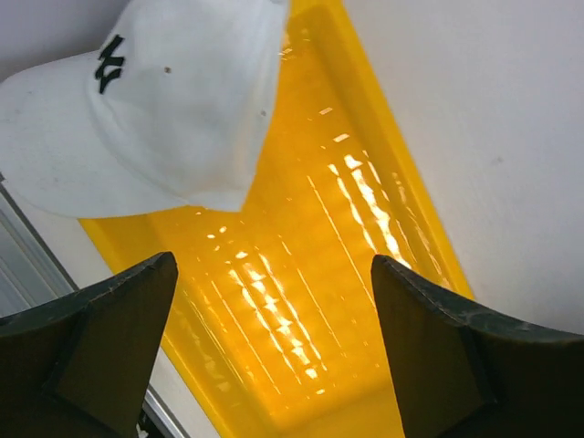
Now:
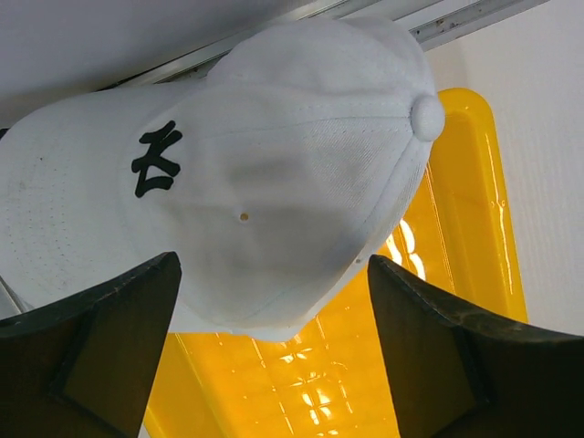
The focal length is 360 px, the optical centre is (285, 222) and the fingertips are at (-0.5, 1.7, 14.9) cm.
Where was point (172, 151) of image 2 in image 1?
[118, 50]
